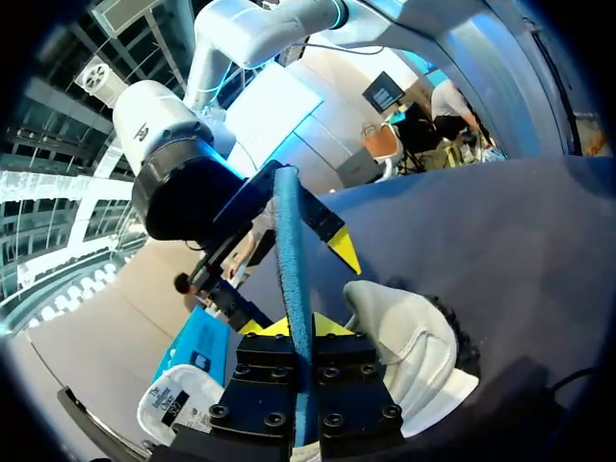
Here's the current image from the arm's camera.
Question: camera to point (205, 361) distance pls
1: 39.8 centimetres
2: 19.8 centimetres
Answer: 1: 39.8 centimetres

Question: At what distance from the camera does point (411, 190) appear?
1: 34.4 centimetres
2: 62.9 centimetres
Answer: 1: 34.4 centimetres

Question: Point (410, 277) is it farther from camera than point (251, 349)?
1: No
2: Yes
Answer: 2: Yes

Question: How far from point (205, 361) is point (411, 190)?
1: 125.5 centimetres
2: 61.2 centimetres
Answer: 2: 61.2 centimetres

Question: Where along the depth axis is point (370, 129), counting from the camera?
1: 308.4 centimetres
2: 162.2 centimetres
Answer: 2: 162.2 centimetres

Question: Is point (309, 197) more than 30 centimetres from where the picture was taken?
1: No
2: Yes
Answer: 1: No

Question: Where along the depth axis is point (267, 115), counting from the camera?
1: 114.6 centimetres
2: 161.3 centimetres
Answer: 2: 161.3 centimetres

